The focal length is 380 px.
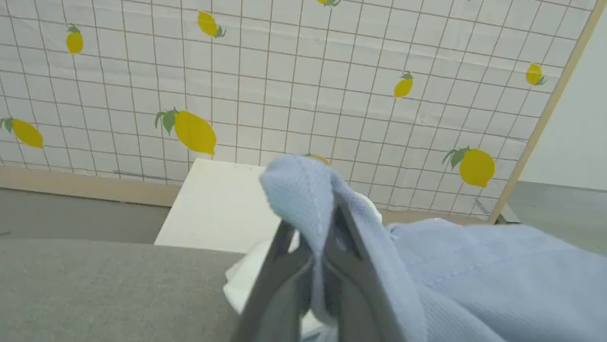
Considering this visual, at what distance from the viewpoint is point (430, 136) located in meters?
0.755

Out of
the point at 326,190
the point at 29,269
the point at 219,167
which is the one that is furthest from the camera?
the point at 219,167

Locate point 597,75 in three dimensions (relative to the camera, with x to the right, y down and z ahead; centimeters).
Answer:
(70.4, -22.9, 87.6)

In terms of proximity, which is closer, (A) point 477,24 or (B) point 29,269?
(B) point 29,269

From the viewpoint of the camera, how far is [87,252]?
287 millimetres

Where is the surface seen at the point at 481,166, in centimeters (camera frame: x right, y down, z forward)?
(38.0, -1.1, 79.4)

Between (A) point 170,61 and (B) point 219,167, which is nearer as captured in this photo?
(A) point 170,61

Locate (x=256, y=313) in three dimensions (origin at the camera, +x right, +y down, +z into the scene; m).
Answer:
(-0.009, 0.026, 0.068)

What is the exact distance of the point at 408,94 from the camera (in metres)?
0.708

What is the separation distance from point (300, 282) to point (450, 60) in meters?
0.689

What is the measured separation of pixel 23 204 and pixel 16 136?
6.14 inches

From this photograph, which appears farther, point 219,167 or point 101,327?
point 219,167

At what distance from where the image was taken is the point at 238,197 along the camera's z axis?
699mm

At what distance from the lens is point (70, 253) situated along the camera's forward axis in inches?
11.21

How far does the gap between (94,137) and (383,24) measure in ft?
1.985

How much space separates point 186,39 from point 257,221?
0.340m

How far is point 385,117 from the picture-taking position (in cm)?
73.4

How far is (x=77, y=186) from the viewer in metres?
0.827

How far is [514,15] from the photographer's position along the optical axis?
24.92 inches

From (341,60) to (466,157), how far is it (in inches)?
13.42

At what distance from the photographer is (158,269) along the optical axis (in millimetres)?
278

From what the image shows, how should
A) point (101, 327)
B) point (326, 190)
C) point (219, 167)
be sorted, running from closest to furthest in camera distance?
point (326, 190), point (101, 327), point (219, 167)

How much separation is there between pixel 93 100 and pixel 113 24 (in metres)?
0.158
